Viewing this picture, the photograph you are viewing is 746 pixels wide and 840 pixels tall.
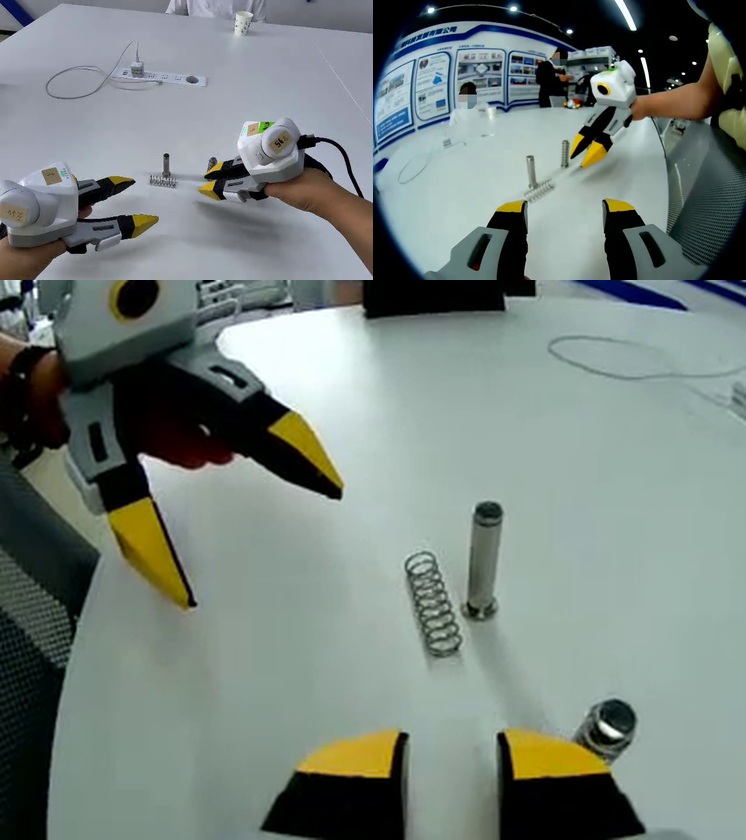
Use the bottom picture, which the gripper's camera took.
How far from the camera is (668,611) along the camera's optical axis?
0.176 m

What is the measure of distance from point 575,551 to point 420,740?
130mm

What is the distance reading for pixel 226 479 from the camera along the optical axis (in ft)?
0.973

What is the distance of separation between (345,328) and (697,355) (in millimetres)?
525

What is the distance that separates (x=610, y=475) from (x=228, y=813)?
0.291 meters

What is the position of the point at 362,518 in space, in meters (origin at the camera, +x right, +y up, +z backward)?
(-0.006, 0.024, -0.250)

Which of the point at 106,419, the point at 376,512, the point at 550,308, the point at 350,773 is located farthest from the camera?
the point at 550,308

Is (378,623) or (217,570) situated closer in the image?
(378,623)

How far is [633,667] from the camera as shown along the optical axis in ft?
0.524

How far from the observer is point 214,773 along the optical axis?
5.96 inches

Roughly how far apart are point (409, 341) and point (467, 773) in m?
0.490

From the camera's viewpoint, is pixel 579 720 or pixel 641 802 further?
pixel 579 720

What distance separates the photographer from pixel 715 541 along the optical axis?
203 mm

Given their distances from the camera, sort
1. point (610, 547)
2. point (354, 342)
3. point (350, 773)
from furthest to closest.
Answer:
point (354, 342)
point (610, 547)
point (350, 773)

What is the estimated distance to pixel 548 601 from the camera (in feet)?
0.631

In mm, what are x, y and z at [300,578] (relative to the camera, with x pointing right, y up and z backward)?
(-37, -10, -221)

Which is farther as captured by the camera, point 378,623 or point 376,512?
point 376,512

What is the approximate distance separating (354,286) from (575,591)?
3.247ft

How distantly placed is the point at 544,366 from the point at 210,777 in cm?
46.5

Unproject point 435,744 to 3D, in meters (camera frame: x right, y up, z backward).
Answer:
(0.021, -0.069, -0.153)

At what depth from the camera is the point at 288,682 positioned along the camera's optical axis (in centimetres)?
17.9

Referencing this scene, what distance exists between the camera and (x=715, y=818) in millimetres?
104

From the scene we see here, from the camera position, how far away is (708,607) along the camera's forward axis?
17.3 centimetres
